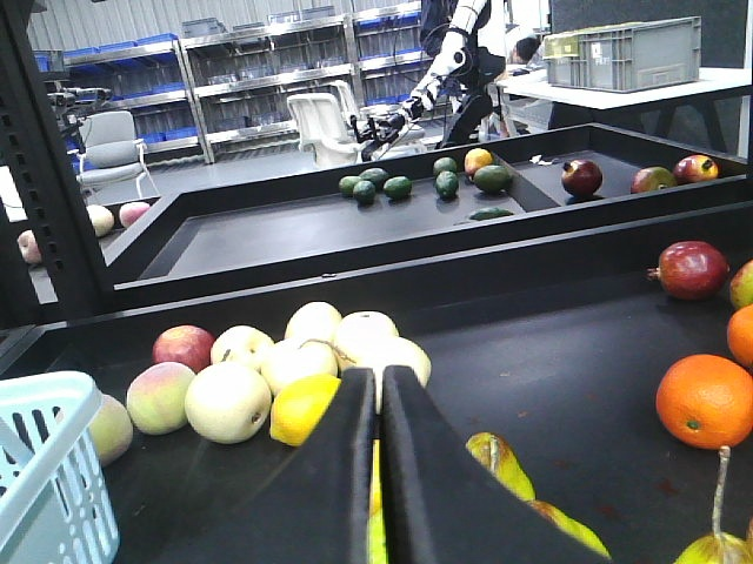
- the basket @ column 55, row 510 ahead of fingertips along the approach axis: 22.1 cm
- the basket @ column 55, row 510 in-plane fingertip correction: left: 21.8 cm / down: 23.5 cm
